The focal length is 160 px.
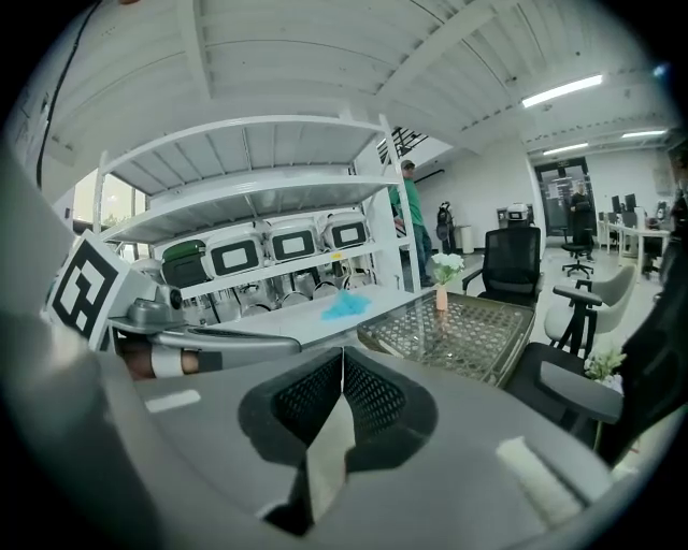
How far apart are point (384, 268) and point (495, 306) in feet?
3.39

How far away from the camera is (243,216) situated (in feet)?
3.65

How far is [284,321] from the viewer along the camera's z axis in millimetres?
1026

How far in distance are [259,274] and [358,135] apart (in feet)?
3.92

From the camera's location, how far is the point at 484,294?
115.2 centimetres

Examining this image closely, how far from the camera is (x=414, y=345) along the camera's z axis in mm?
567

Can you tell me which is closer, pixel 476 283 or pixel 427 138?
pixel 476 283

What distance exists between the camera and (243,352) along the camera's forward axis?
0.298 feet

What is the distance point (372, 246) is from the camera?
0.95 metres

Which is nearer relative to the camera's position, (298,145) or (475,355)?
(475,355)

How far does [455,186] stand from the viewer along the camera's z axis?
3.56 metres

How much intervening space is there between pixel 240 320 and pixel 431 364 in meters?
1.30

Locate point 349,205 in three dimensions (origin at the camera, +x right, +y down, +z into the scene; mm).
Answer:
(47, -615, 1506)

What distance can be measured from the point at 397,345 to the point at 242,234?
88.9cm

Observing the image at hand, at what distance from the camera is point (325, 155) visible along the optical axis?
1235 millimetres

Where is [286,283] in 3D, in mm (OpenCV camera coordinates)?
(-969, 225, 2598)

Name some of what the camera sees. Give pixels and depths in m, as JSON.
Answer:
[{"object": "vase", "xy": [441, 297], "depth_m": 0.749}]

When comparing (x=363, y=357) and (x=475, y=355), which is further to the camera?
(x=475, y=355)
